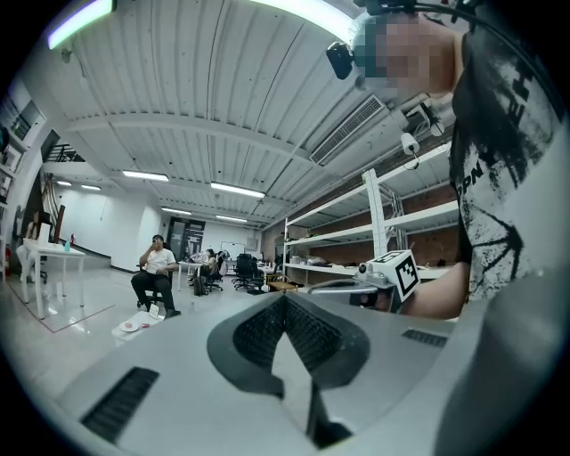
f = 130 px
> Does the spot at <354, 257> lie farther from the camera than the spot at <299, 271>?
nope
> What's the depth of the spot at <278, 204> in this frame? (in metres) Tell me briefly.
The spot at <278, 204> sits 4.00 metres from the camera.
> What's the spatial distance between the spot at <217, 290> and the spot at <278, 204>? (in metres) Tell me briefly.
The real-world distance between the spot at <217, 290> and the spot at <278, 204> is approximately 3.17 metres.
